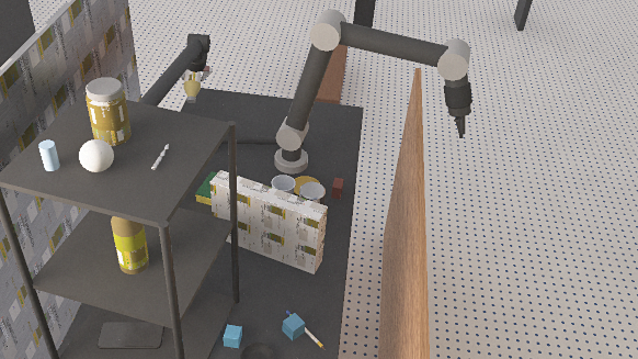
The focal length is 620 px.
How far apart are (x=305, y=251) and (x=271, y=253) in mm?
111

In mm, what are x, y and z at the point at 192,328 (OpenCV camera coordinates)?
(-305, 358, 1494)

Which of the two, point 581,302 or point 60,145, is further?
point 581,302

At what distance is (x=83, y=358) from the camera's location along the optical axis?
4.644ft

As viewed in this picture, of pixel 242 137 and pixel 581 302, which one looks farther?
pixel 581 302

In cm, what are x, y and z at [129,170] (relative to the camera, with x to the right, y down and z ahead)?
(-33.4, -1.6, 108.5)

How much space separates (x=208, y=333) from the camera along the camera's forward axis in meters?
1.488

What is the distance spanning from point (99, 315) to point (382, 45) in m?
0.991

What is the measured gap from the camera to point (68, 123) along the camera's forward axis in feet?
3.852

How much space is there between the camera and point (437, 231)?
2.745 meters

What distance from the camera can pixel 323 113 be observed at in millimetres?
2226

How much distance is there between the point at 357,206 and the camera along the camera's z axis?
2.827 metres

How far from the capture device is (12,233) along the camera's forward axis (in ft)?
3.682

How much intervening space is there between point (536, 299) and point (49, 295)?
5.908 feet

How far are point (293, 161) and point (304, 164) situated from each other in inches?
1.40

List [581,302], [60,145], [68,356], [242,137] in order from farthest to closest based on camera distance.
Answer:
[581,302] → [242,137] → [68,356] → [60,145]

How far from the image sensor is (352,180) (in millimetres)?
1959
